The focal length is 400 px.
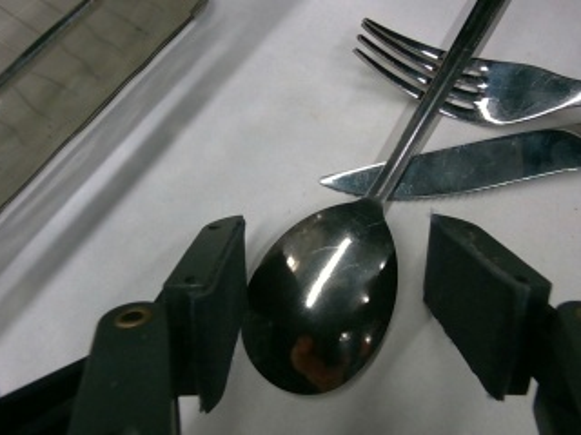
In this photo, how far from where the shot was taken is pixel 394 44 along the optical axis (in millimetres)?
125

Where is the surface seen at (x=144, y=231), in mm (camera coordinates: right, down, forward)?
(-42, 4, 115)

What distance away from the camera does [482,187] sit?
4.40 inches

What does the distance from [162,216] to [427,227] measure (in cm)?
7.7

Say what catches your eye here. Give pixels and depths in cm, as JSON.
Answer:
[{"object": "steel spoon", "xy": [320, 299], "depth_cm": 10.1}]

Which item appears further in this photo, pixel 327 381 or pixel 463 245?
pixel 327 381

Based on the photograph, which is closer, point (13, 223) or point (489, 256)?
point (489, 256)

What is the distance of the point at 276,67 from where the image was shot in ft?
0.426

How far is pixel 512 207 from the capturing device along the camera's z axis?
0.113m

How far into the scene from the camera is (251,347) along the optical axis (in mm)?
103

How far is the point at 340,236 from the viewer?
9.1 cm

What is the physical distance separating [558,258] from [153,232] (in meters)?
0.115

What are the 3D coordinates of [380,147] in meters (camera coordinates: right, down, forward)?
(0.028, -0.021, 0.120)

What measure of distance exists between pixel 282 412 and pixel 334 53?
0.110 meters

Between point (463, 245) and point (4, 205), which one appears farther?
point (4, 205)

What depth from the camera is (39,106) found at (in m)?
0.104

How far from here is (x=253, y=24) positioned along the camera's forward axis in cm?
13.5
